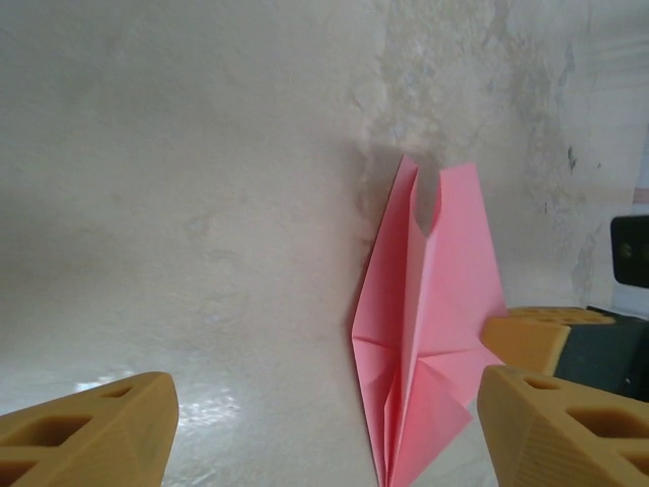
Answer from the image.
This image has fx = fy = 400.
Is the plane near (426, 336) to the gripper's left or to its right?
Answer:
right
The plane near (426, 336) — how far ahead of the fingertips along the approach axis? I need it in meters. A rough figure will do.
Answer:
0.10
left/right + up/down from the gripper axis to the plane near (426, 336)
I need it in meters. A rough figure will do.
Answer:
right 0.06, down 0.07
